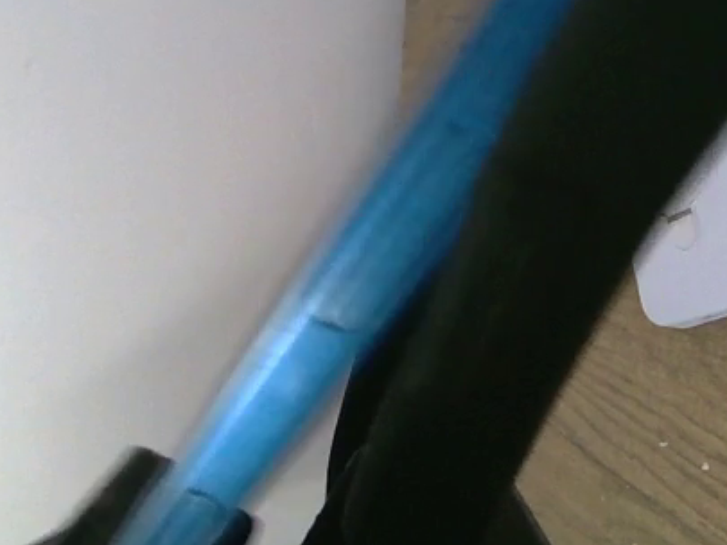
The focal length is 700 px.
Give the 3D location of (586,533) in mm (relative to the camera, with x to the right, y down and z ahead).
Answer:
(127, 148, 393)

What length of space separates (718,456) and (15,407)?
55.9cm

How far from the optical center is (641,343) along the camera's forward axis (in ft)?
1.127

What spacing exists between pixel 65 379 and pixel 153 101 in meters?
0.253

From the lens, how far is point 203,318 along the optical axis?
0.664m

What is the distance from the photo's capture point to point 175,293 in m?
0.650

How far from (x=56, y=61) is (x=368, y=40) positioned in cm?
26.8

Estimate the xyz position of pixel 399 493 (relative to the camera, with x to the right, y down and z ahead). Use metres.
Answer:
(0.003, 0.020, 0.064)

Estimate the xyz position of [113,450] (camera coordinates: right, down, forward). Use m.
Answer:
(-0.225, 0.162, 0.665)

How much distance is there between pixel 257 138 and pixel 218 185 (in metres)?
0.055

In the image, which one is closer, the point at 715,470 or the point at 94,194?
the point at 715,470

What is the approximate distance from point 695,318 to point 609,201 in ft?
0.909

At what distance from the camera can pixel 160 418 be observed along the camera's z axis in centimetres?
67.2

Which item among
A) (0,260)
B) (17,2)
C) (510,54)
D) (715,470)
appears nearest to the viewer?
(510,54)

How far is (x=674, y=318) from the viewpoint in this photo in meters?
0.305

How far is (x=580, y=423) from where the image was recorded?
39.4cm

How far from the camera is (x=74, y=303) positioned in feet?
2.045

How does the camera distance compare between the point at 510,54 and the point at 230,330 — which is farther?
the point at 230,330

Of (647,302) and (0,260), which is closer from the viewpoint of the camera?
(647,302)

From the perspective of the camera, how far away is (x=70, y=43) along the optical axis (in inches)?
22.72

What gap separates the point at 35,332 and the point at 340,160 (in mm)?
304

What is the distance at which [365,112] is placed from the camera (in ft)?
2.201

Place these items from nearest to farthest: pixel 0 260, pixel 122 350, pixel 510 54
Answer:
1. pixel 510 54
2. pixel 0 260
3. pixel 122 350
